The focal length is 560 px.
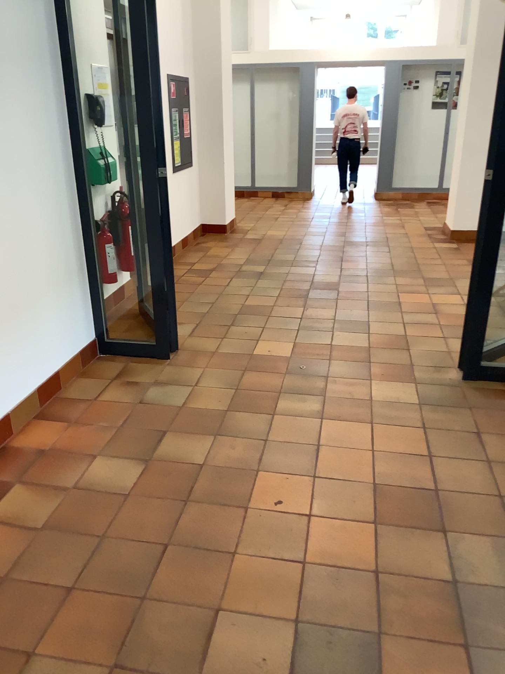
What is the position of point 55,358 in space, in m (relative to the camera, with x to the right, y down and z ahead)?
(-1.11, 0.16, 3.15)

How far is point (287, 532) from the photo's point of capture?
211 centimetres

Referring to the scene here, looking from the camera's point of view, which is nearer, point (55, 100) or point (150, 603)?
point (150, 603)

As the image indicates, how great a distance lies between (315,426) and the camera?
2816mm

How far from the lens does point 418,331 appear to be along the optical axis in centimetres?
398

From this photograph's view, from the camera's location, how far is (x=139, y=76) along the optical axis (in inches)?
119

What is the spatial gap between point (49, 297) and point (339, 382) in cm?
170

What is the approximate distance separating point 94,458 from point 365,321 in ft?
7.74

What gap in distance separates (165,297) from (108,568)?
1.94 metres

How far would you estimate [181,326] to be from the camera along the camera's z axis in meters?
4.12

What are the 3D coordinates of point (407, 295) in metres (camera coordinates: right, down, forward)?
(1.32, -0.29, 4.73)

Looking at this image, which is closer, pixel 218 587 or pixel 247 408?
pixel 218 587

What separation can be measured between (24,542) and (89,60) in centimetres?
340

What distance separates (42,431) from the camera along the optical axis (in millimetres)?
2775

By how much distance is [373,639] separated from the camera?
5.52 ft

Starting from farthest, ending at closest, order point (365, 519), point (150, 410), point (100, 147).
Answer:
point (100, 147), point (150, 410), point (365, 519)

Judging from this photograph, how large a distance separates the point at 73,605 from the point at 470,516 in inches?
58.4

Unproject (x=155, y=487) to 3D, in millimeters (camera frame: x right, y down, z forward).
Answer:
(-409, 669, 2375)

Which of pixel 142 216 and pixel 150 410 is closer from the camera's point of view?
pixel 150 410

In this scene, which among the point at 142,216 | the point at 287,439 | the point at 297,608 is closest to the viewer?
the point at 297,608

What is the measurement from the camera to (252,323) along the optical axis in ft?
13.7

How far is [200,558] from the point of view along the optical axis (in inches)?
78.3

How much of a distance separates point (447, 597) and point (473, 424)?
1175 mm
